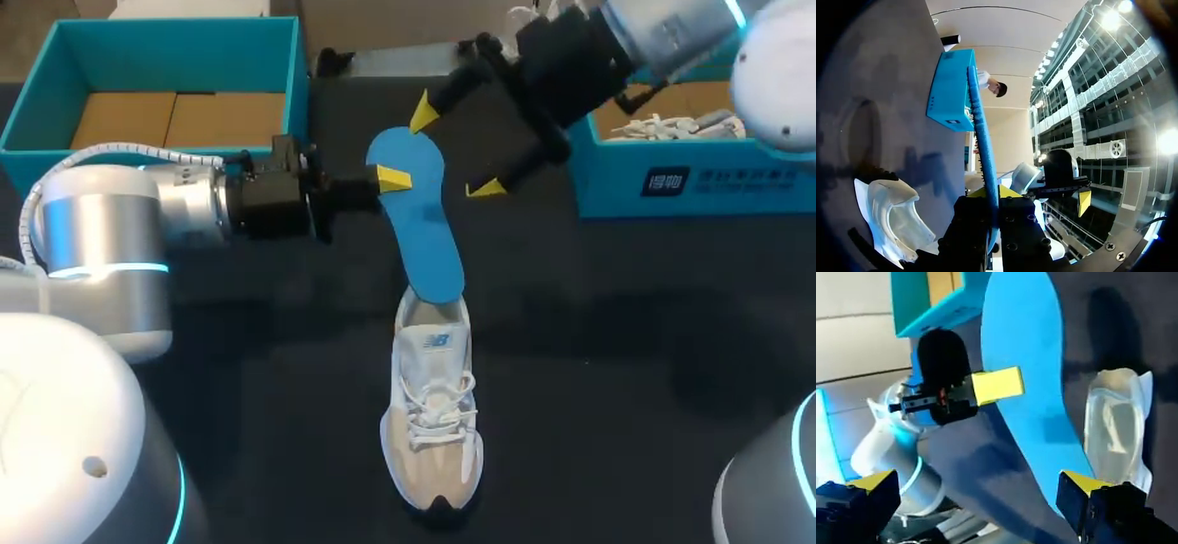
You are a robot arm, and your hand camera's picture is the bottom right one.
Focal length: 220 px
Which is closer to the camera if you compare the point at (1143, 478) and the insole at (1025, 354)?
the insole at (1025, 354)
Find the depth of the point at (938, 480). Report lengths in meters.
0.383 m
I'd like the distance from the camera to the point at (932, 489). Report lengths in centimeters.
36.9 cm
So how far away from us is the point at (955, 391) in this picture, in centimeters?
21.3 cm
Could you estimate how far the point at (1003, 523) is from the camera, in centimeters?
65.0 cm
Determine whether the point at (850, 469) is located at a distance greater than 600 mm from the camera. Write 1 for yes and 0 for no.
1
